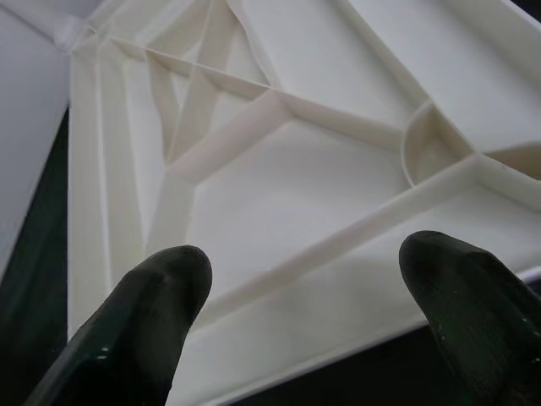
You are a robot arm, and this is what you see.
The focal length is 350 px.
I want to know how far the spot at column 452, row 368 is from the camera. 7.7 cm
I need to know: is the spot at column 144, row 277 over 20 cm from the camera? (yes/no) No
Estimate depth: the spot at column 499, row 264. 7.1 cm
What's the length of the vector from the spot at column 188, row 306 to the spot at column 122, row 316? 2.5 cm
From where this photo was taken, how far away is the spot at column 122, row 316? 6.3 cm
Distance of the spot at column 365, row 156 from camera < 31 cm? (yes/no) Yes
